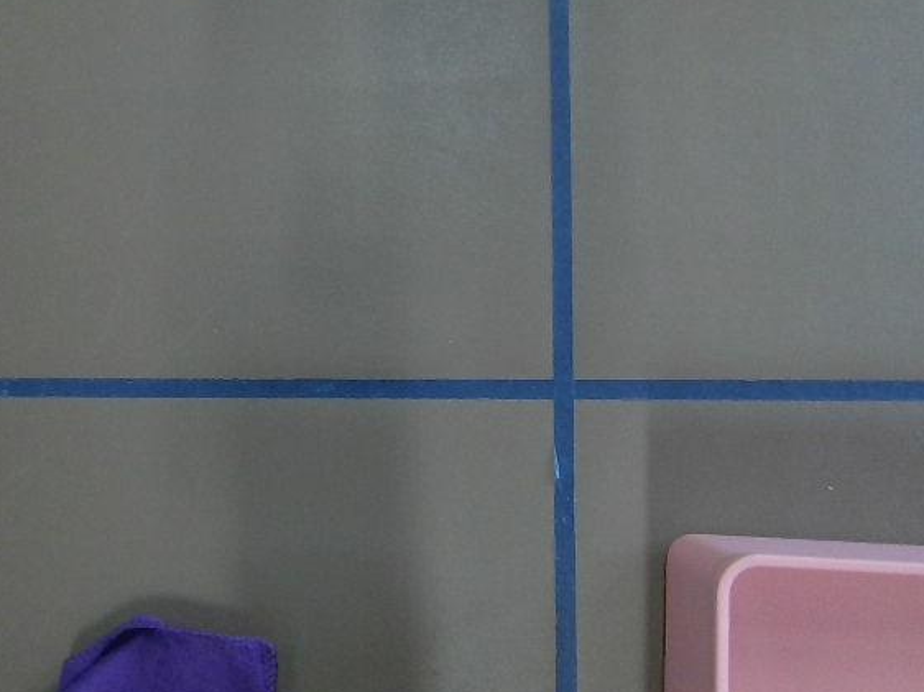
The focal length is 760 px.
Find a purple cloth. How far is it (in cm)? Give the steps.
Location: (155, 682)
Endpoints: (61, 678), (275, 678)
Apparent span = 275 - 61 = 214 px
Real span ≈ 10.6 cm
Depth = focal length · real span / apparent span = 760 · 10.6 / 214 = 37.6 cm
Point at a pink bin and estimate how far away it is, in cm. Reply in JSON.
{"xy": [801, 641], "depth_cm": 36.0}
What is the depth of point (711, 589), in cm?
28.0
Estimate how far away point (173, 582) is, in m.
0.389
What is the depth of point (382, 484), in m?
0.385
